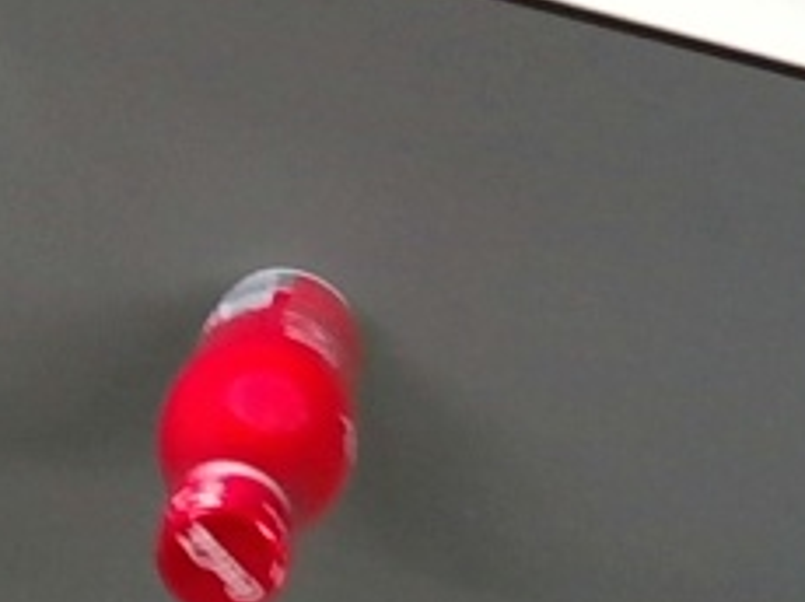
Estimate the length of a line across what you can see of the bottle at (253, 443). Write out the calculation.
Actual size ~ 5.1 cm
Edge pixels: (158, 440), (354, 448)
Apparent size = sqrt((354 - 158)**2 + (448 - 440)**2) = 196 px
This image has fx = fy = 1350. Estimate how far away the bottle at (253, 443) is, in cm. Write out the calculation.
Depth = focal length * actual size / apparent size = 1350 * 5.1 / 196 = 35.1 cm
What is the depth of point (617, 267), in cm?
44.9
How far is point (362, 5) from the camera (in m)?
0.44
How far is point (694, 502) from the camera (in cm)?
46.0
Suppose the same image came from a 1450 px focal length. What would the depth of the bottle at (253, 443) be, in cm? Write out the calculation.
Depth = focal length * actual size / apparent size = 1450 * 5.1 / 196 = 37.7 cm
